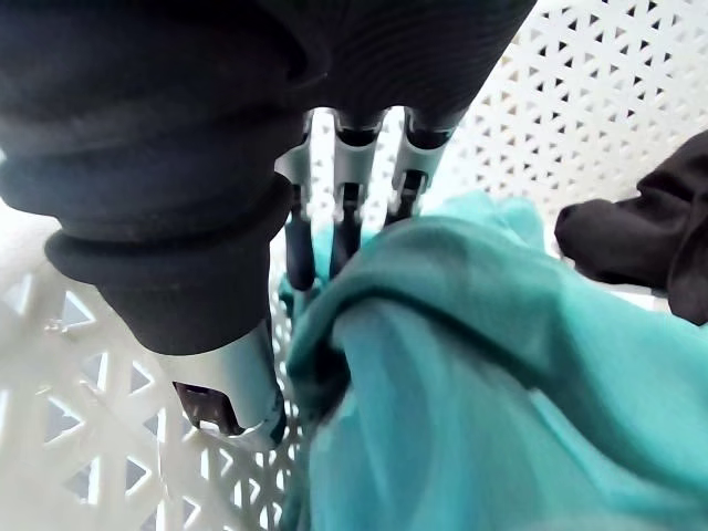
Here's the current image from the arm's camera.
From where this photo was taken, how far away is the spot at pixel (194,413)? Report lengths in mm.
80 millimeters from the camera.

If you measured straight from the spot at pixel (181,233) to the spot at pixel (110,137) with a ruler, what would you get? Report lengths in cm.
I'd say 1.6 centimeters.

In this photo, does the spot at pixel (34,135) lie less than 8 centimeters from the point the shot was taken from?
yes

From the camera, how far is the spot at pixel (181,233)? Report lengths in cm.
About 5.1 centimeters from the camera.

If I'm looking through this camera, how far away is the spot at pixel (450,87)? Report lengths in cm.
6.4 centimeters.

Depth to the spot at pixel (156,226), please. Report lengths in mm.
I'd estimate 50 millimeters.

